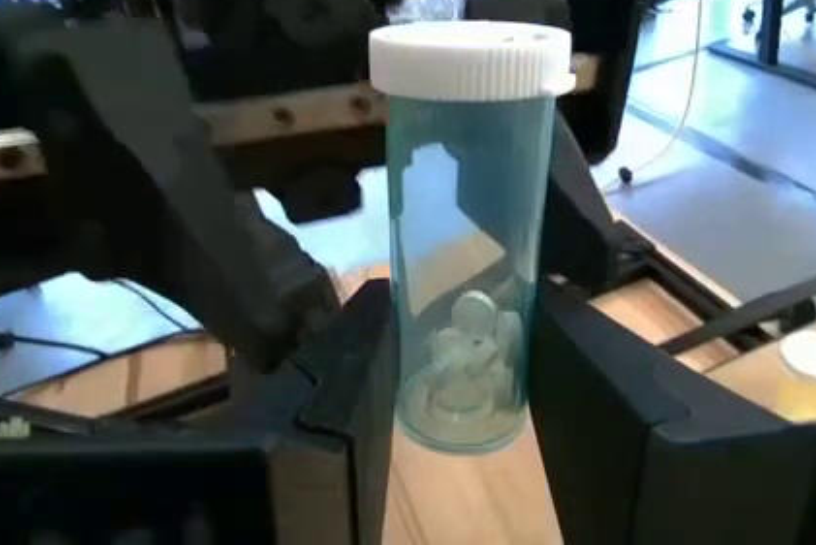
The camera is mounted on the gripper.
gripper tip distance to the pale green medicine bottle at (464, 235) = 1.0 in
